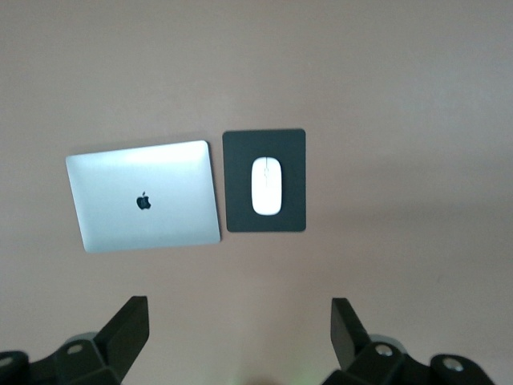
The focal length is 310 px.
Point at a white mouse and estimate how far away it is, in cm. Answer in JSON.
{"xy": [266, 172], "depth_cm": 60.0}
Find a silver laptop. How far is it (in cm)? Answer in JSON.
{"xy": [147, 196], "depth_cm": 63.9}
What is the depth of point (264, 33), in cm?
57.8
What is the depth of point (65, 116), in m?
0.627
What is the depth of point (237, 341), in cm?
69.2
